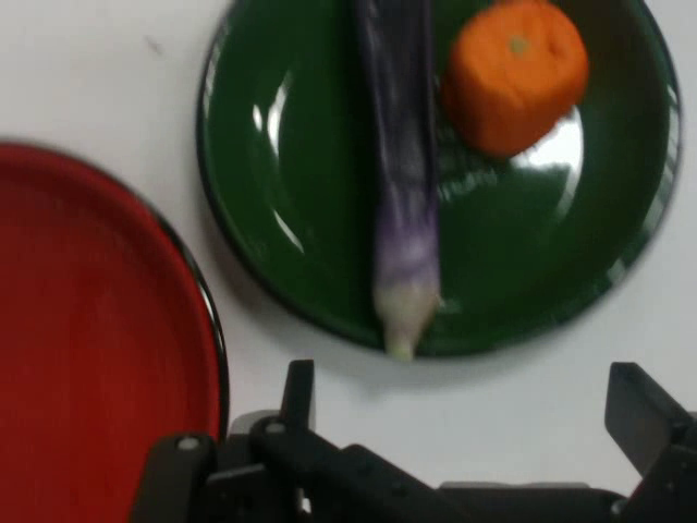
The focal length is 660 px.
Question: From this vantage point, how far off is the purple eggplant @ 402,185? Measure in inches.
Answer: 11.9 in.

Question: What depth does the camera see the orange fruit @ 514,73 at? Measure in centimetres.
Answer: 29.2 cm, roughly.

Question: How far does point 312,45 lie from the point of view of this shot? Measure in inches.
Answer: 13.5 in or so.

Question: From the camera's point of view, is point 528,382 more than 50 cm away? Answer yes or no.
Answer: No.

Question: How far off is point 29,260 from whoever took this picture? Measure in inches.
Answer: It's roughly 12.9 in from the lens.

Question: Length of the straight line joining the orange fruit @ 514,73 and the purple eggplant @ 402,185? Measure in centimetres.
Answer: ~6.9 cm

